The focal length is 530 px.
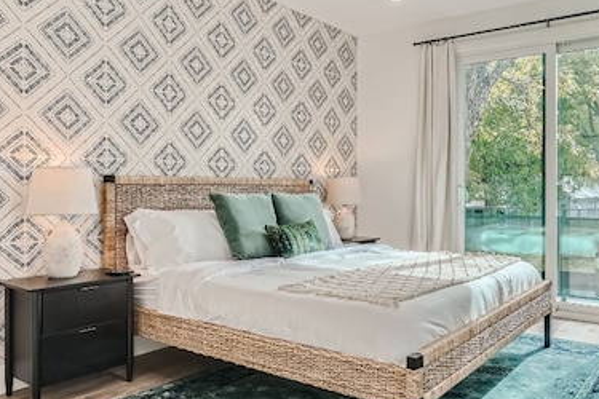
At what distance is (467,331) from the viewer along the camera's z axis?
247cm

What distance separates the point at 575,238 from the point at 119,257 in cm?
385

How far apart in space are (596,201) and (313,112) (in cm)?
279

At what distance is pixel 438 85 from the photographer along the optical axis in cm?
526

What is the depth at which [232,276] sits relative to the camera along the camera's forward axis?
3.05 meters

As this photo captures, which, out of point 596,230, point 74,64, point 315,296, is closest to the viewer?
point 315,296

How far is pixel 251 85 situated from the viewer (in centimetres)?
466

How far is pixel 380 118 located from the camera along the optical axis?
229 inches

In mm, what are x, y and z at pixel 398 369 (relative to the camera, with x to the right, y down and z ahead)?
(411, 702, 2132)

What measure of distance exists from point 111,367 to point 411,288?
1860mm

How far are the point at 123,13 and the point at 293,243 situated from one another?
195 centimetres

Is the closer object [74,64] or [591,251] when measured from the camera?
[74,64]

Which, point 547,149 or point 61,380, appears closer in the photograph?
point 61,380

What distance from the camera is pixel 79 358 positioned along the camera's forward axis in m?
2.99

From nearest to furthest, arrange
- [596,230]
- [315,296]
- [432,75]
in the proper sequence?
[315,296] < [596,230] < [432,75]

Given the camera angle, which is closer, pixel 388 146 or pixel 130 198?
pixel 130 198

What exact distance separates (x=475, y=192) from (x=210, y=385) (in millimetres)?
3331

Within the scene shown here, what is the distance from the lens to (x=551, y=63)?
15.4ft

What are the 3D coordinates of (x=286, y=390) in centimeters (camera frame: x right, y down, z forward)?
(-7, 110, 302)

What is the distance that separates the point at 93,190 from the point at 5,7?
1.14 metres

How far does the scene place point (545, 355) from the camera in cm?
351

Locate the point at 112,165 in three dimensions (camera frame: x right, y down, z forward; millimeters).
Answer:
(-1256, -231, 3689)

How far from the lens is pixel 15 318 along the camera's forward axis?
3.00m
